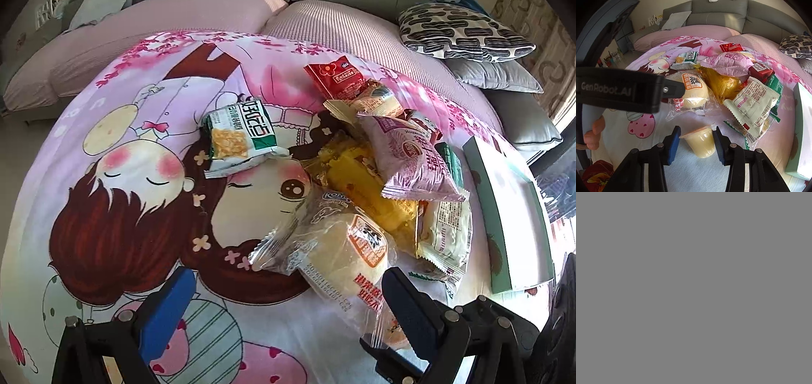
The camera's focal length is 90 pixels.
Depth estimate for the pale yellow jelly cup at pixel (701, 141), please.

94 millimeters

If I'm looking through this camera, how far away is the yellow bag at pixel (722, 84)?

127 millimeters

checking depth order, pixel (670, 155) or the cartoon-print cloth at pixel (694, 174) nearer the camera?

Pixel (670, 155)

